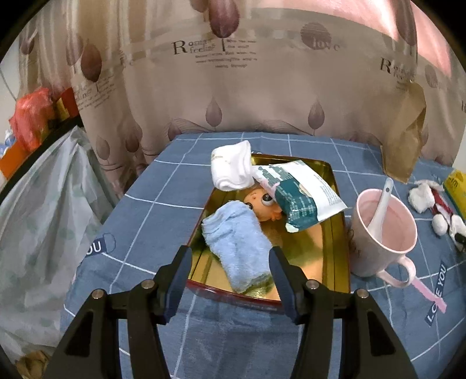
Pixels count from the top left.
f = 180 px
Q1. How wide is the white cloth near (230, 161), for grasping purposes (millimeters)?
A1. The white cloth near (230, 161): about 56mm.

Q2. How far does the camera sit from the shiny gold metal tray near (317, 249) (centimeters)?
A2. 21.4cm.

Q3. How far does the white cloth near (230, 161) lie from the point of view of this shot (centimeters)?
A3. About 24.8cm.

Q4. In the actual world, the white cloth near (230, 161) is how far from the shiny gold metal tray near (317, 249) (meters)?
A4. I'd say 0.172m.

